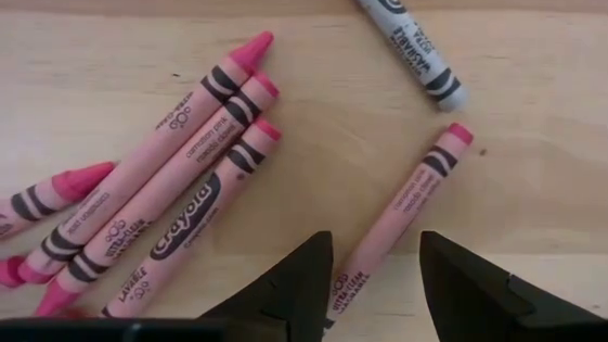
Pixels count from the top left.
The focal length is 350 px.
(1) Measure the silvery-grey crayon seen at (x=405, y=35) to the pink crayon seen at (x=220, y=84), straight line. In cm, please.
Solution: 5.2 cm.
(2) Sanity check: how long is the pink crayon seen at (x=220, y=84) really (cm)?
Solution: 9.0 cm.
